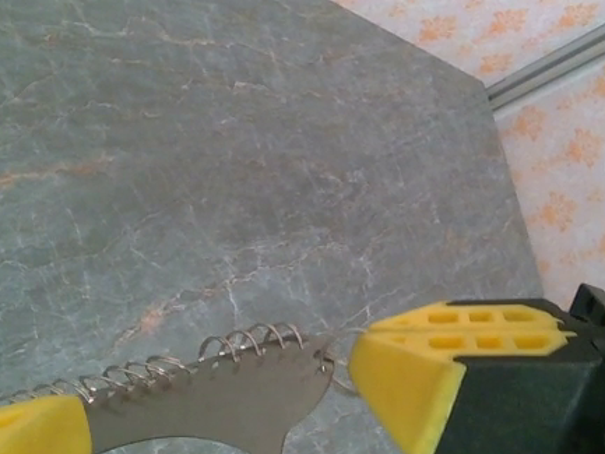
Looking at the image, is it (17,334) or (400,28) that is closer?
(17,334)

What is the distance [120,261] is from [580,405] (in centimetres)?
26.7

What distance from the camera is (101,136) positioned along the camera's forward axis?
35.4 centimetres

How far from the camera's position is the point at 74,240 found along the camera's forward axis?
1.057 ft

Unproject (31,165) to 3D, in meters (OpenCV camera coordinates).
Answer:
(-0.153, -0.035, 0.319)

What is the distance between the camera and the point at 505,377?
146mm

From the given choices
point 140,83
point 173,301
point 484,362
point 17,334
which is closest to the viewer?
point 484,362

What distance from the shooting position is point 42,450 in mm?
86

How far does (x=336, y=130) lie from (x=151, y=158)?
0.20 meters

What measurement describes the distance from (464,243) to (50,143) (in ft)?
1.45

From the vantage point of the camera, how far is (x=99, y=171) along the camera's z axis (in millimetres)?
345

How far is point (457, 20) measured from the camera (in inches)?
25.93

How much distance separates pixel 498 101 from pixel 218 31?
1.690 feet

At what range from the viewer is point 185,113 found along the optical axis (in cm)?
40.5

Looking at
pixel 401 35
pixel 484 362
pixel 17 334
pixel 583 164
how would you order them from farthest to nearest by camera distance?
pixel 583 164 > pixel 401 35 > pixel 17 334 > pixel 484 362

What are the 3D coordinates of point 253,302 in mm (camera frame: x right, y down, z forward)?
(-34, 53, 391)

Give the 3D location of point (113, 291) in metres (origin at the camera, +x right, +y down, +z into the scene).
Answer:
(-0.109, 0.037, 0.328)

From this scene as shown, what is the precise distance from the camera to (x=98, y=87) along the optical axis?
0.36 m

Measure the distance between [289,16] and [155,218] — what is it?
0.900ft

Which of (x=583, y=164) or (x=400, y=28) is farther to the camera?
(x=583, y=164)

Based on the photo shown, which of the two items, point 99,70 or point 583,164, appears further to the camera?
point 583,164

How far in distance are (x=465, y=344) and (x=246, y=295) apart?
24.5cm

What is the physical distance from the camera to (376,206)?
52.4cm
